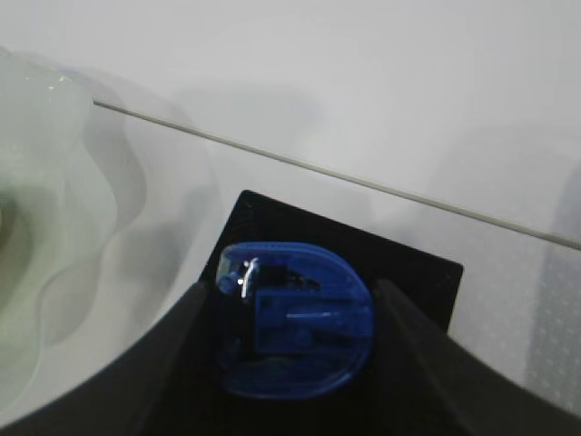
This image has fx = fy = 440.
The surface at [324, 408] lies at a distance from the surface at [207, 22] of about 11 in.
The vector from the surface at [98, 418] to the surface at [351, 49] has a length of 11 in.
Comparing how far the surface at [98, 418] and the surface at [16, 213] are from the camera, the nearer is the surface at [98, 418].
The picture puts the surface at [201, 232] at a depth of 10 in.
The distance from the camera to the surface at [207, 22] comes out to 13 in.
